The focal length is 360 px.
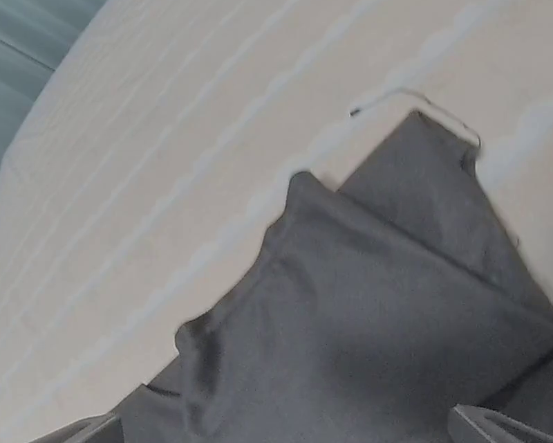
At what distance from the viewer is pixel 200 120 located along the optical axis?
307 millimetres

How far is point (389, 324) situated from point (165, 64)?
40.7 cm

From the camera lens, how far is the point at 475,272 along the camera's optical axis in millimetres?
132

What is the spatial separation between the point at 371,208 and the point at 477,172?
53 mm

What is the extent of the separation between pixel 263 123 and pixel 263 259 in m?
0.10

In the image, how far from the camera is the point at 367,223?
0.16 metres

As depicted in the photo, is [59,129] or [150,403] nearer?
[150,403]

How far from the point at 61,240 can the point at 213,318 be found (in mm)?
351

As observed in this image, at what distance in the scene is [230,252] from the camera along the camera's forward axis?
0.23 metres

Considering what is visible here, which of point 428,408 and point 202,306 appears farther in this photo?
point 202,306

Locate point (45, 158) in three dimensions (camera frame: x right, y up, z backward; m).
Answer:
(-0.485, 0.135, -0.671)

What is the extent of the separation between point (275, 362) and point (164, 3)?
1.956ft

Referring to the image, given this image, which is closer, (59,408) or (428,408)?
(428,408)

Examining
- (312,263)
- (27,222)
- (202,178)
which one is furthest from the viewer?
(27,222)

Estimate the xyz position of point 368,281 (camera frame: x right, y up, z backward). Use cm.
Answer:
(4.2, -2.7, -16.1)

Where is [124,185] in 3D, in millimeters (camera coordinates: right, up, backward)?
(-161, 39, -364)

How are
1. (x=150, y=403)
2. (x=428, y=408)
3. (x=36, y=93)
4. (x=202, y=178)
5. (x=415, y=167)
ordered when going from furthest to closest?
(x=36, y=93) > (x=202, y=178) > (x=150, y=403) > (x=415, y=167) > (x=428, y=408)

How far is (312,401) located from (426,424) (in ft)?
0.18

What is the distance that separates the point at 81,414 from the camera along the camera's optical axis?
11.21 inches

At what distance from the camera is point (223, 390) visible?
0.19 m

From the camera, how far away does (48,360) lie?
36.6 centimetres

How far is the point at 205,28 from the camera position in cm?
38.0

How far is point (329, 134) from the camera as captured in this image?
0.21 meters
